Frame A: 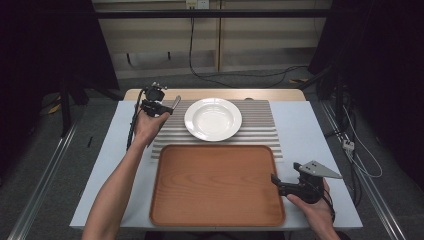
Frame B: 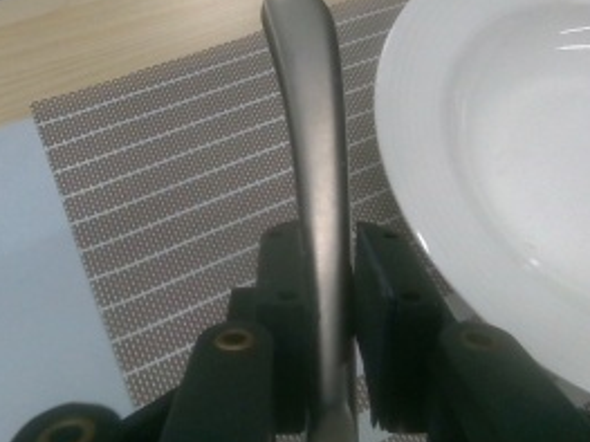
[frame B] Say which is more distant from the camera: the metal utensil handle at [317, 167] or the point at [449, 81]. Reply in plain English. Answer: My answer is the point at [449, 81].
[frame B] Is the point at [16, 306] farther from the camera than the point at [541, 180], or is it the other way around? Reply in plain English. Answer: The more distant is the point at [541, 180].
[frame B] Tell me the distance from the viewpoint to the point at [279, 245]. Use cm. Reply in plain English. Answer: Roughly 9.5 centimeters from the viewpoint.
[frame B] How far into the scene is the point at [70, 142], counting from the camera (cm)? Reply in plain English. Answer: I'd estimate 20.3 centimeters.
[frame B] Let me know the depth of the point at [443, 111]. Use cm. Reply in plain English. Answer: That's 19.3 centimeters.
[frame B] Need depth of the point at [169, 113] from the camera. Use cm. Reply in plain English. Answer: The depth is 21.3 centimeters.
